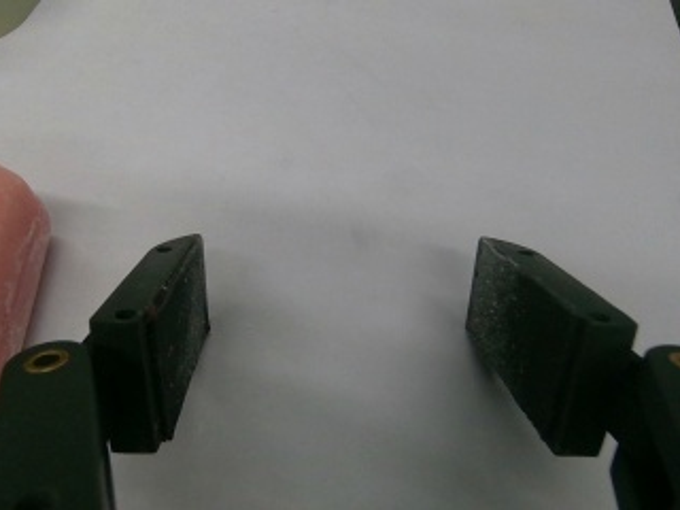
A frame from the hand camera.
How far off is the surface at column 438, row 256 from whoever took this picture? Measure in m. Depth: 0.120 m.
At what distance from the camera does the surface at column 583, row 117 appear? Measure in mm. It's roughly 149 mm from the lens.
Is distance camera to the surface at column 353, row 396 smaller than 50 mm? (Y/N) N.
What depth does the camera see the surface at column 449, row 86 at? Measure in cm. 15.0 cm, roughly.
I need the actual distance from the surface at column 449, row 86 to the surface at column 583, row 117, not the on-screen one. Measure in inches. Roughly 1.7 in in a straight line.
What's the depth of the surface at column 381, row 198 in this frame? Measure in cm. The camera is 12.7 cm from the surface at column 381, row 198.
